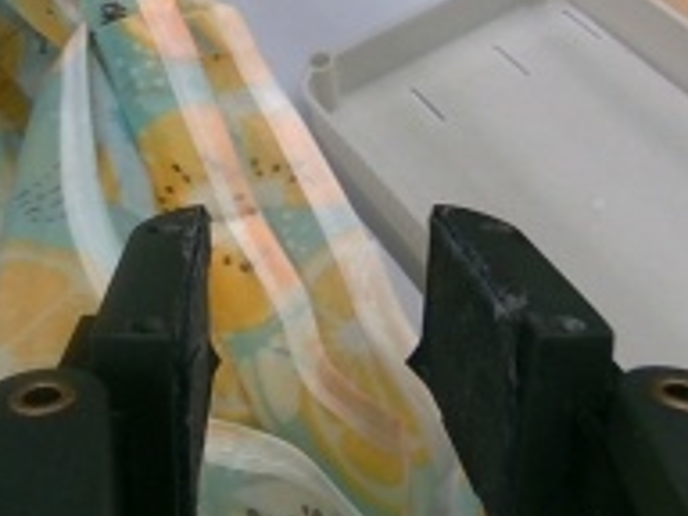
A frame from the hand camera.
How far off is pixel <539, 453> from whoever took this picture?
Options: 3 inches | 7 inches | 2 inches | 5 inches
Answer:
3 inches
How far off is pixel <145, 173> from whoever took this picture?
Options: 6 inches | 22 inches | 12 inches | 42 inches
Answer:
6 inches
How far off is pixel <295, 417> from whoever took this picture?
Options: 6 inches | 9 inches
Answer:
6 inches
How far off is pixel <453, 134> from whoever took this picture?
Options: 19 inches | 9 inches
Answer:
19 inches
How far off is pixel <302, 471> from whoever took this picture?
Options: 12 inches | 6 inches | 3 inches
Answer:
6 inches
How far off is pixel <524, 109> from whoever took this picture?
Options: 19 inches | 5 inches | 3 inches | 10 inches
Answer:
19 inches
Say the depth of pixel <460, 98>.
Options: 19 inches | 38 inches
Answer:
19 inches
